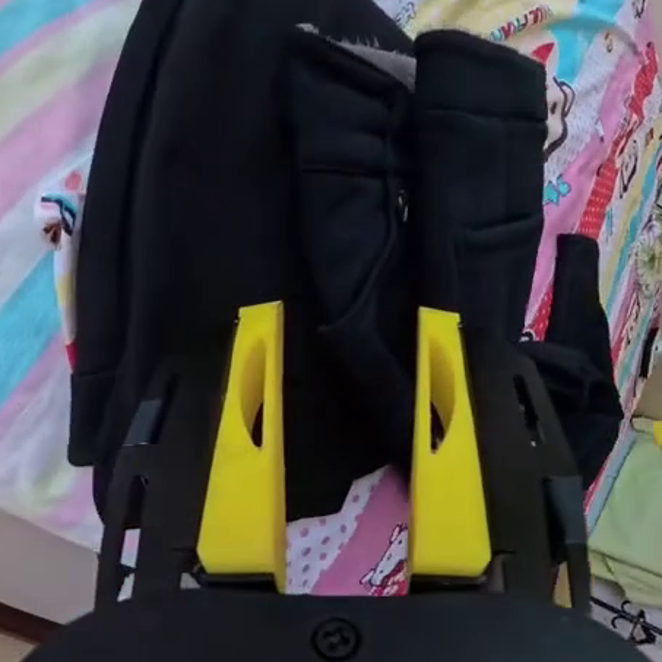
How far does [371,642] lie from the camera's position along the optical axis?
4.7cm

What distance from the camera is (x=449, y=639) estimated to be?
0.046 m

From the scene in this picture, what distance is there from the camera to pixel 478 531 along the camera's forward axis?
0.066 meters

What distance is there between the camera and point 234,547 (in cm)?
6.5

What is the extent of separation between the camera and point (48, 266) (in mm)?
178

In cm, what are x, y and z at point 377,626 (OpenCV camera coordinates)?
(0.6, 4.1, 4.9)

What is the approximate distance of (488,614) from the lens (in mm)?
48

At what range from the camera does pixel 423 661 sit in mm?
44

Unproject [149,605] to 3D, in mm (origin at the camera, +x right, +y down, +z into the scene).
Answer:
(-27, 41, 51)

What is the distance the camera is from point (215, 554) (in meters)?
0.063

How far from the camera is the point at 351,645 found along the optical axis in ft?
0.159

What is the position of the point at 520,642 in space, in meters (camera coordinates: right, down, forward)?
(0.026, 0.044, 0.044)
